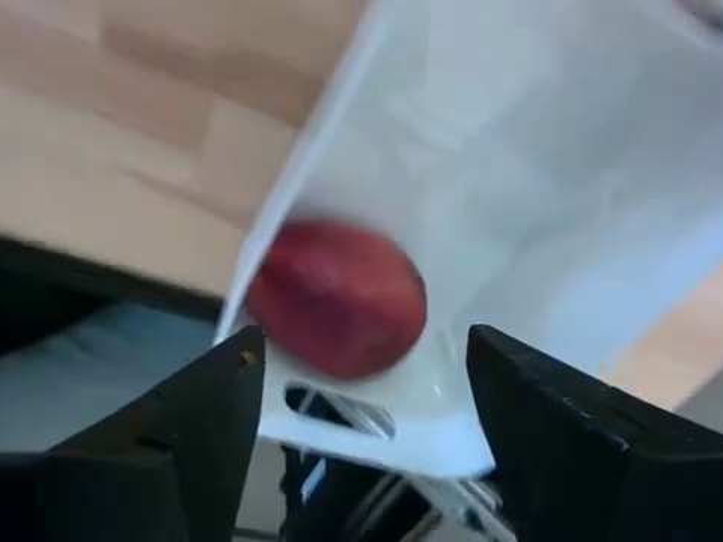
Does the ray from the fingers go within 1 centimetre of the red apple? -> no
Current distance from fingertips to the white tray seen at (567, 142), in cm? Reply in plain English. -> Distance is 16.4 centimetres.
What's the approach distance from the fingertips to the red apple, in cm? Reply in plain English. -> 8.2 centimetres more.
